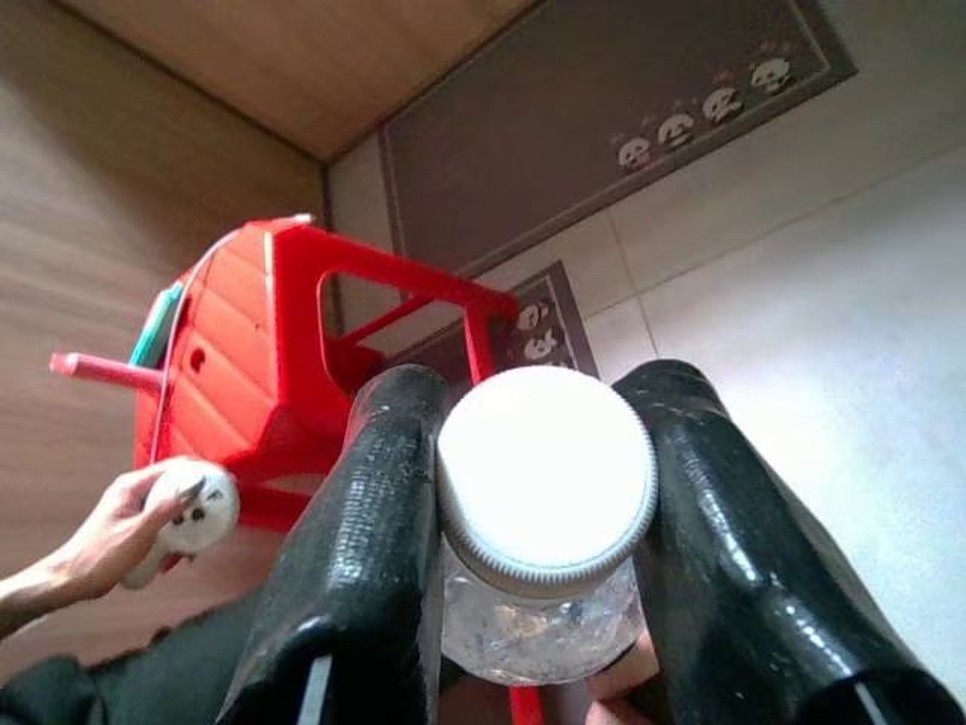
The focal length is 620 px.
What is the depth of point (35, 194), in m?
0.901
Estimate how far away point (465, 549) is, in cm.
7.1
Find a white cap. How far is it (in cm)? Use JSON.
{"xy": [548, 468], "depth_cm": 7.4}
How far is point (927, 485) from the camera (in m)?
0.673
